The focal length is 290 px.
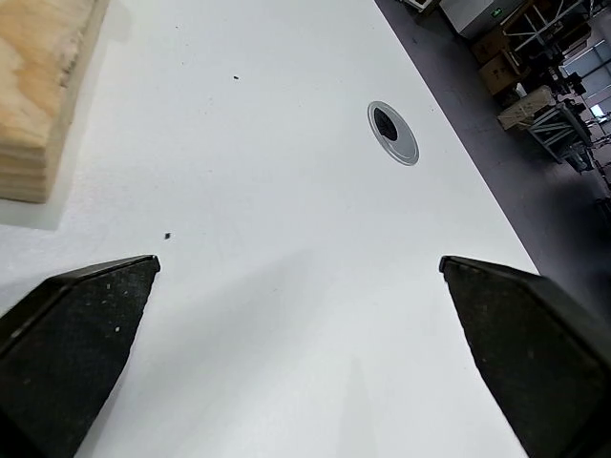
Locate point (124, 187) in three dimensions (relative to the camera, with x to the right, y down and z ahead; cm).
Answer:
(-7.8, -2.7, 12.9)

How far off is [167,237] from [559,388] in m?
0.14

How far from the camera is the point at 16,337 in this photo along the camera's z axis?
5.5 cm

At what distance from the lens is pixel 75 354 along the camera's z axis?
6.8 cm

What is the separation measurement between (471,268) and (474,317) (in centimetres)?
1.4

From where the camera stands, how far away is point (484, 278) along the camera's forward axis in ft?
0.26

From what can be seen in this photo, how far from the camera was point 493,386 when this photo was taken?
0.251 feet

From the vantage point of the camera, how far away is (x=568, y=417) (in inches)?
2.37

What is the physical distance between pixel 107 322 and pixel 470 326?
10.2 cm

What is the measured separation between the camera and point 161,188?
0.14 m

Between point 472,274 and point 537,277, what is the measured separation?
0.048 ft

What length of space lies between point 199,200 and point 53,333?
9.5cm

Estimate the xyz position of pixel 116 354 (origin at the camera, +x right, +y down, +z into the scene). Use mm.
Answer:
(-51, 29, 80)

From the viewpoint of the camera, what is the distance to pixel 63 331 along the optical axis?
64mm

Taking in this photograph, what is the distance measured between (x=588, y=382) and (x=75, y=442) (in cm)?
11.3

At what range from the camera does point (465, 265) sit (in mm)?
87

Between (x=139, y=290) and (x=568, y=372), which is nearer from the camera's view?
(x=568, y=372)

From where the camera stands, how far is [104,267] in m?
0.08

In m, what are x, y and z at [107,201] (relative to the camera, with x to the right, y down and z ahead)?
(-0.082, -0.019, 0.123)
